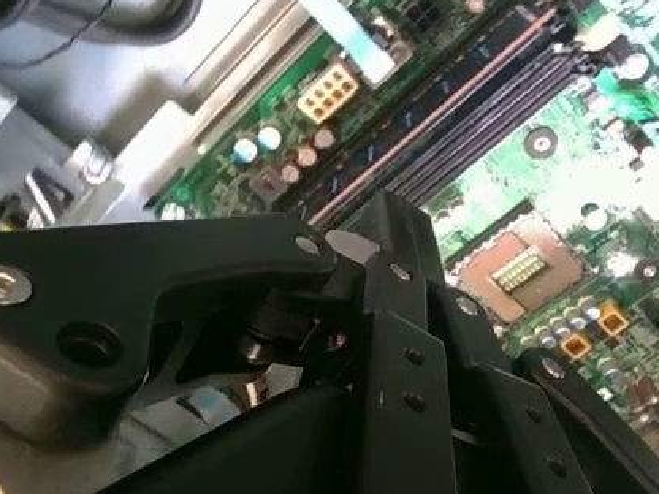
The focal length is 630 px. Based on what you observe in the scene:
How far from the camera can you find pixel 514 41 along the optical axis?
0.548ft

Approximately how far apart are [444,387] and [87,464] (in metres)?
0.046

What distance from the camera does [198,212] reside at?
0.792 feet

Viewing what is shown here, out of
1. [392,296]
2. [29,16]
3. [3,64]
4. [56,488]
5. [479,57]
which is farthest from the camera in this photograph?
[3,64]

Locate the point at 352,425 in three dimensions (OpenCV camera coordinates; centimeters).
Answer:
(0.3, 2.2, 7.8)

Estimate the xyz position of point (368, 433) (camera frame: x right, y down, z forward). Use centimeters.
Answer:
(0.5, 2.2, 7.3)

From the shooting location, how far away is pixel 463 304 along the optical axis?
0.411 feet

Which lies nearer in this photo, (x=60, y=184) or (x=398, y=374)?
(x=398, y=374)

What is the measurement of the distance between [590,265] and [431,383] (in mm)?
180

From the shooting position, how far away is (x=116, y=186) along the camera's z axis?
0.760ft

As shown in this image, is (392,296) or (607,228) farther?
(607,228)

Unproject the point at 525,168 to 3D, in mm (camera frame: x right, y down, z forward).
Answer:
(71, -29, 223)

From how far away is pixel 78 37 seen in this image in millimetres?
215

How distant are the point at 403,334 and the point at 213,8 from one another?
16.1 centimetres

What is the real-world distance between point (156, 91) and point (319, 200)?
0.076 m

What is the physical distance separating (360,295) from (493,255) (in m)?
0.141

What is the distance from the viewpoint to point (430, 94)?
189mm

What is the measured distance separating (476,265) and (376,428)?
17.9 centimetres

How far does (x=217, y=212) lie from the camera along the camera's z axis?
240 millimetres

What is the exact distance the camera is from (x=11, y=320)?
6.9 cm

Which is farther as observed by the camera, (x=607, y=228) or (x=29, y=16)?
(x=607, y=228)

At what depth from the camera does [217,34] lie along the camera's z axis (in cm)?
21.9

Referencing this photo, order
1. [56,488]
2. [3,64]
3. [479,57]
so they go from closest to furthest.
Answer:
[56,488] < [479,57] < [3,64]
